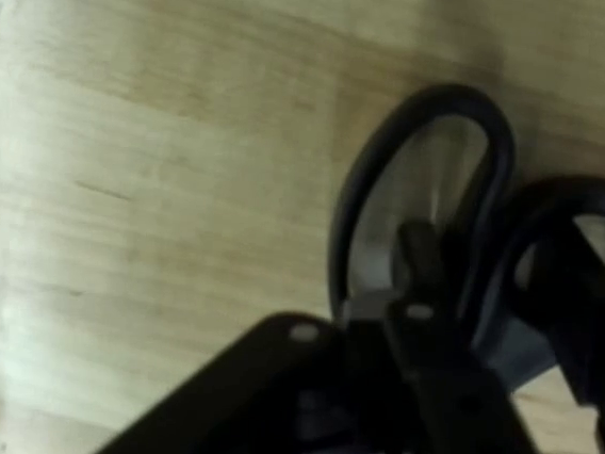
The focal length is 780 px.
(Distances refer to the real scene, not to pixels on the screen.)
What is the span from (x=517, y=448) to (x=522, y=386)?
0.09 metres

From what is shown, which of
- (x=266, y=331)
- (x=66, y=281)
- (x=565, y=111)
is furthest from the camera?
(x=66, y=281)

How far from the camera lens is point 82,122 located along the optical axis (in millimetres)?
163

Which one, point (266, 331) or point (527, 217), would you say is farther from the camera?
point (527, 217)

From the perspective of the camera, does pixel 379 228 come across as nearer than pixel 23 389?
Yes

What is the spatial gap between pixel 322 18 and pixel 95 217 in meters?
0.07

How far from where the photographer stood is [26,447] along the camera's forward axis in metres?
0.19

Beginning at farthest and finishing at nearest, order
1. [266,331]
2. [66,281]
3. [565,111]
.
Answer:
[66,281], [565,111], [266,331]

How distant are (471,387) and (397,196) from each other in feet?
0.23

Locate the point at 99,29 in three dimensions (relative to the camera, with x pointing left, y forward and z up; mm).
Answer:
(40, 156, 39)

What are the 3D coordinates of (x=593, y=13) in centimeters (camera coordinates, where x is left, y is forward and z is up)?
(-5.7, 14.7, 4.1)

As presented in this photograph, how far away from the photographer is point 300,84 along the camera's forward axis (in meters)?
0.16

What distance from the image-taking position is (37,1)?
0.15m

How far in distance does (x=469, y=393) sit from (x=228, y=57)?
0.287ft

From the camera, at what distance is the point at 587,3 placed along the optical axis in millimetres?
146

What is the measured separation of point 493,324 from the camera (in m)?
0.16

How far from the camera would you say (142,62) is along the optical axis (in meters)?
0.16

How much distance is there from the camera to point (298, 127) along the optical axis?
6.28 inches

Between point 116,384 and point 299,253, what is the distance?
0.05 m

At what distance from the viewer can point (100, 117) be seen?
0.16 metres

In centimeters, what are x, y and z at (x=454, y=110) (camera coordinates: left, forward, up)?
(-3.0, 15.1, 2.3)

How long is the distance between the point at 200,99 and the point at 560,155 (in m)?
0.07

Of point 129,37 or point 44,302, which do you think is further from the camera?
point 44,302
